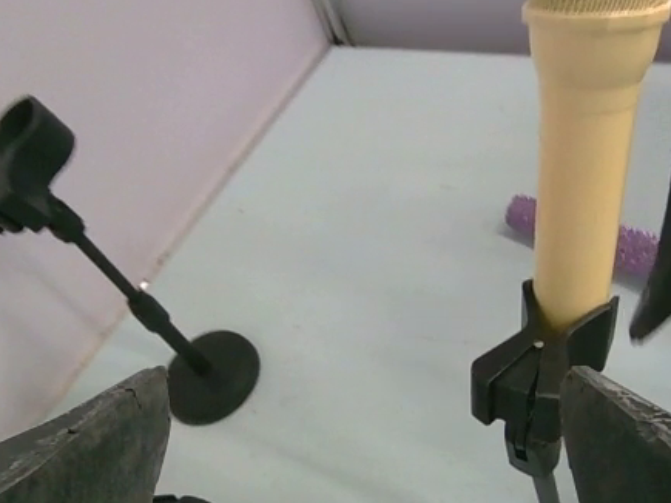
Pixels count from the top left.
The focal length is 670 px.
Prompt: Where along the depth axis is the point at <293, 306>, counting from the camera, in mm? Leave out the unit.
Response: 744

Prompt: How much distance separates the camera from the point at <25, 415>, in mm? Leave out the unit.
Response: 773

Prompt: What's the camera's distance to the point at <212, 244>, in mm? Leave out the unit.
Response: 860

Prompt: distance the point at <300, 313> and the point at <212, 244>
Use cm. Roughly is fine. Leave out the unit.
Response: 19

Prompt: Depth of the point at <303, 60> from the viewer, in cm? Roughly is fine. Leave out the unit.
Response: 106

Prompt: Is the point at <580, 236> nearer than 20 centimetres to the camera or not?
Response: No.

